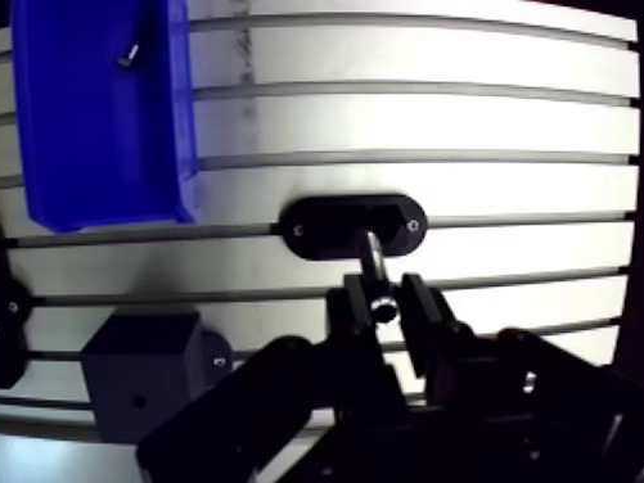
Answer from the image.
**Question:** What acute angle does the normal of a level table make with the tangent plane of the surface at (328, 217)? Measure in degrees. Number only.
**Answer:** 70

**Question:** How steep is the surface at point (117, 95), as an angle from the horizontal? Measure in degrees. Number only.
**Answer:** 0

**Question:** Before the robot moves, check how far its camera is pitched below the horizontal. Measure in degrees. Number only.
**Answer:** 75

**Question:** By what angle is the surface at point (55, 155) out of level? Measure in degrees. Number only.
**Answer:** 86

